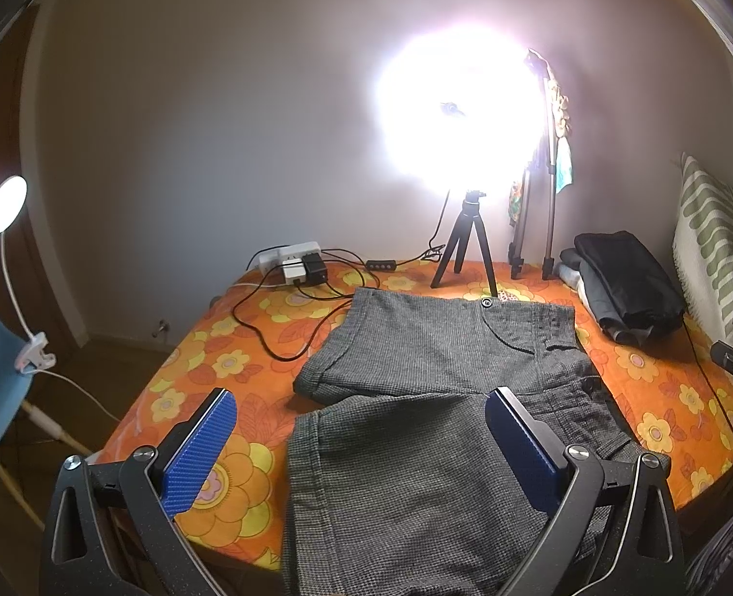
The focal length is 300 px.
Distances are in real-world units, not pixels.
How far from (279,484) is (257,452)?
5.0 centimetres

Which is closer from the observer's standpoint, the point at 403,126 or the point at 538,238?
the point at 403,126

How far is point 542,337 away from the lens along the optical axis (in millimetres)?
399

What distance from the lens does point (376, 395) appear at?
312mm

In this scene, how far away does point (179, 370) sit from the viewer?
1.337ft

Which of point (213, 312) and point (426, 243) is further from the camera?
point (426, 243)

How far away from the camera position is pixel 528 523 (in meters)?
0.17

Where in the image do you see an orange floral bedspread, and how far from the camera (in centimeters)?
(198,369), 41.0 centimeters

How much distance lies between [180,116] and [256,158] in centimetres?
28.3

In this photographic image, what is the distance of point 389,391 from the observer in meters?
0.31

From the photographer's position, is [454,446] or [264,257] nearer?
[454,446]

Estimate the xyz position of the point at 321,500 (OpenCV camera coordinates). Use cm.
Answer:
(-3.8, 17.6, 21.4)

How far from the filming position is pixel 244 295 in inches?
24.27

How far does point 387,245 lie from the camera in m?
0.69

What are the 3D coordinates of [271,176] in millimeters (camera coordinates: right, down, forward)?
(-223, -288, 637)

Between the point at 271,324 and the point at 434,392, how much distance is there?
0.33m

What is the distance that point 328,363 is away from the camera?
0.36 m

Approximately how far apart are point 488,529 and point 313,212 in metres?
0.67
